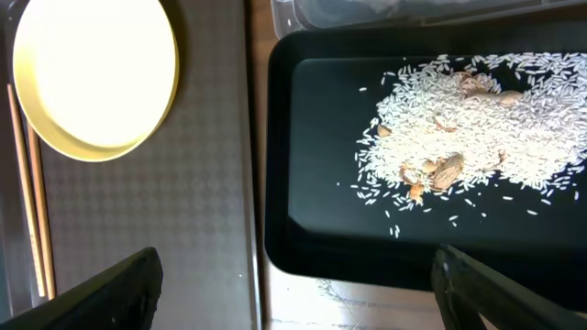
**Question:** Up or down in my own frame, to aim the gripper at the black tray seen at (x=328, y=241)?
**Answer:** You'd move down.

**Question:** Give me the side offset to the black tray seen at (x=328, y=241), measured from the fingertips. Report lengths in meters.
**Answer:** Estimate: 0.033 m right.

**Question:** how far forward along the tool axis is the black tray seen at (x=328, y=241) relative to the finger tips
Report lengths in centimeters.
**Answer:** About 14.1 cm.

